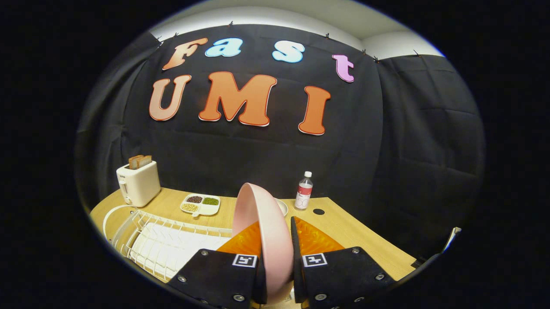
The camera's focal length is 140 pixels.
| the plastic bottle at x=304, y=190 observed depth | 0.531 m |
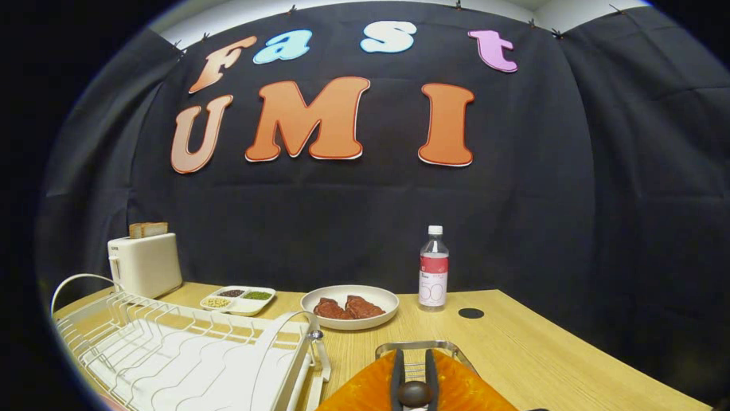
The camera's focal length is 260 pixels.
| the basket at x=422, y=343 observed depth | 0.316 m |
